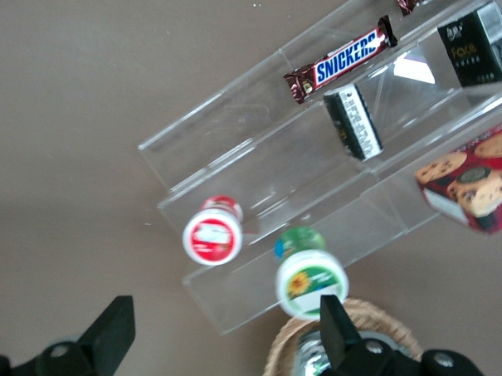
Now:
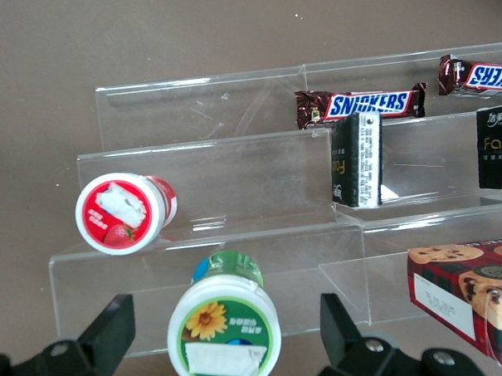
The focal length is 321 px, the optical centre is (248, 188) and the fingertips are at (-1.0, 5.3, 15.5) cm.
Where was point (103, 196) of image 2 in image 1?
[198, 233]
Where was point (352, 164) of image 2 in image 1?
[349, 131]
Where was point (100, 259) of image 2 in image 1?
[214, 268]
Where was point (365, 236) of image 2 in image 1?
[380, 175]
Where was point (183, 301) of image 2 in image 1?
[279, 278]
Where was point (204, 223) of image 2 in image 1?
[264, 209]
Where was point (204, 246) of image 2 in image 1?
[274, 231]
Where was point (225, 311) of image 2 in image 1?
[306, 274]
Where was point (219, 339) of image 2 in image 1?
[310, 290]
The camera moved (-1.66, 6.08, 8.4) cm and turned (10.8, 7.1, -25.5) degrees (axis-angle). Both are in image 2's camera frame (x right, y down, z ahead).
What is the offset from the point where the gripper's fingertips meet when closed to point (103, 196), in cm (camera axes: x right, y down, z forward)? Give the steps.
Match in image 1: (198, 233)
Lens distortion: small
Corrected for the turn = (198, 233) rotated by (-10.8, -7.1, 25.5) degrees = (125, 260)
Parallax in y = 260 - 196 = 64 px
Pixels from centre = 260 - 188 = 72 px
Depth = (focal length × move down - pixels from centre × move ahead) / parallax = (321 × 6.08 - 72 × 8.4) / 64 = (1951.68 - 604.8) / 64 = 1346.88 / 64 = 21.0 cm
Right of the camera = (x - centre x) × depth / focal length = (103 - 248) × 21.0 / 321 = -9.5 cm
Down from the camera = (y - centre y) × depth / focal length = (196 - 188) × 21.0 / 321 = 0.5 cm
From the fingertips = (right, down, depth) - fingertips = (-9.5, 0.5, 21.0) - (-1.0, 5.3, 15.5) = (-8.5, -4.8, 5.5) cm
Between the fingers? no
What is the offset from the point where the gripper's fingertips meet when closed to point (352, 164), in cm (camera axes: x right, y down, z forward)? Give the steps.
Match in image 1: (349, 131)
Lens distortion: small
Corrected for the turn = (349, 131) rotated by (-10.8, -7.1, 25.5) degrees = (309, 230)
Parallax in y = 230 - 164 = 66 px
Pixels from centre = 230 - 188 = 42 px
Depth = (focal length × move down - pixels from centre × move ahead) / parallax = (321 × 6.08 - 42 × 8.4) / 66 = (1951.68 - 352.8) / 66 = 1598.88 / 66 = 24.2 cm
Right of the camera = (x - centre x) × depth / focal length = (352 - 248) × 24.2 / 321 = 7.8 cm
Down from the camera = (y - centre y) × depth / focal length = (164 - 188) × 24.2 / 321 = -1.8 cm
From the fingertips = (right, down, depth) - fingertips = (7.8, -1.8, 24.2) - (-1.0, 5.3, 15.5) = (8.8, -7.1, 8.7) cm
Between the fingers? no
